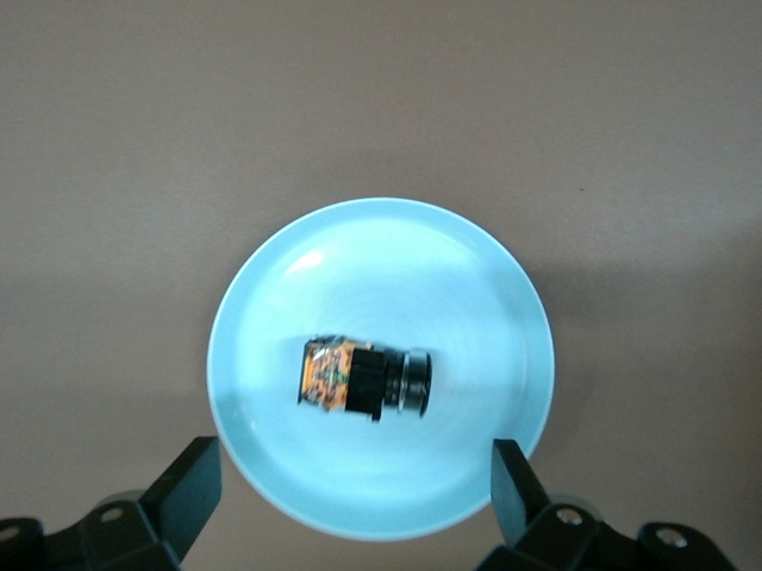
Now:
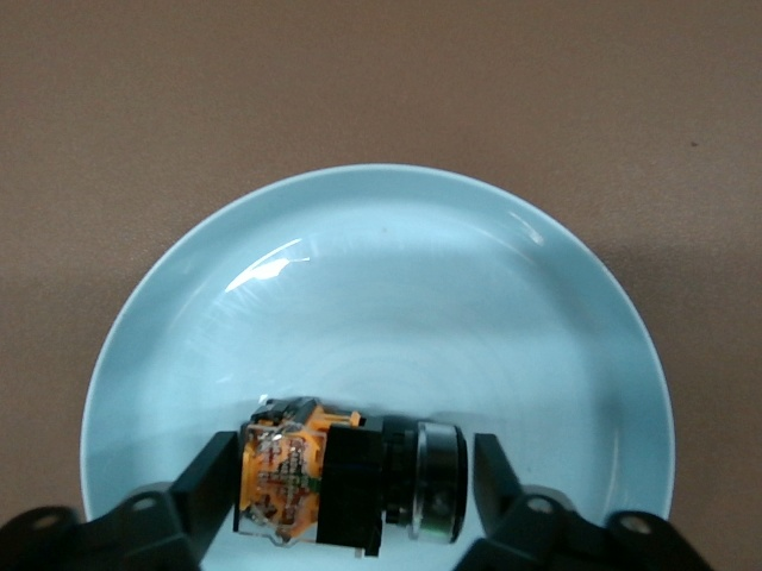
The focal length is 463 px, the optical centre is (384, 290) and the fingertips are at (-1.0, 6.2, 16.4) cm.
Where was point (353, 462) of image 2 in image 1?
[367, 367]
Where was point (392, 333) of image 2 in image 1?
[391, 298]
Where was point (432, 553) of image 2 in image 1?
[409, 422]
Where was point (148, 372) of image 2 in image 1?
[244, 317]
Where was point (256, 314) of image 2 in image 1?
[309, 283]
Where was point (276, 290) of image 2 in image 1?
[322, 270]
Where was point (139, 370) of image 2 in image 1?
[239, 316]
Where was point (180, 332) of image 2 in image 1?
[262, 294]
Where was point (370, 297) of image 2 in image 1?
[379, 276]
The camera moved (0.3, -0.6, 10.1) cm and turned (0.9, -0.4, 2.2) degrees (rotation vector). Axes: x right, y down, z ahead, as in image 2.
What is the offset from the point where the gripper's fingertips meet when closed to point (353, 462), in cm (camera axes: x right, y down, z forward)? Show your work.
In image 1: (367, 367)
Lens distortion: small
Without the rotation = (367, 367) rotated by (-0.9, 0.4, -2.2) degrees = (373, 375)
Disparity in y = 375 − 462 = -87 px
Pixels from centre = 375 − 290 = 85 px
Depth = (focal length × move down − pixels from centre × move ahead) / disparity = (463 × (-0.6) − 85 × 10.1) / (-87) = (-277.8 − 858.5) / (-87) = -1136.3 / (-87) = 13.1 cm
Right of the camera = (x − centre x) × depth / focal length = (353 − 384) × 13.1 / 463 = -0.9 cm
Down from the camera = (y − centre y) × depth / focal length = (462 − 290) × 13.1 / 463 = 4.9 cm
From the fingertips = (right, down, depth) − fingertips = (-0.9, 4.9, 13.1) − (-1.0, 6.2, 16.4) = (0.1, -1.3, -3.3) cm
Between the fingers? maybe
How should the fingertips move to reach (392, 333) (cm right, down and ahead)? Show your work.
In image 1: (391, 298)
Lens distortion: small
Without the rotation = (391, 298) rotated by (-0.9, 0.4, -2.2) degrees = (395, 305)
Disparity in y = 305 − 333 = -28 px
Pixels from centre = 305 − 290 = 15 px
Depth = (focal length × move down − pixels from centre × move ahead) / disparity = (463 × (-0.6) − 15 × 10.1) / (-28) = (-277.8 − 151.5) / (-28) = -429.3 / (-28) = 15.3 cm
Right of the camera = (x − centre x) × depth / focal length = (392 − 384) × 15.3 / 463 = 0.3 cm
Down from the camera = (y − centre y) × depth / focal length = (333 − 290) × 15.3 / 463 = 1.4 cm
From the fingertips = (right, down, depth) − fingertips = (0.3, 1.4, 15.3) − (-1.0, 6.2, 16.4) = (1.3, -4.8, -1.1) cm
Between the fingers? no
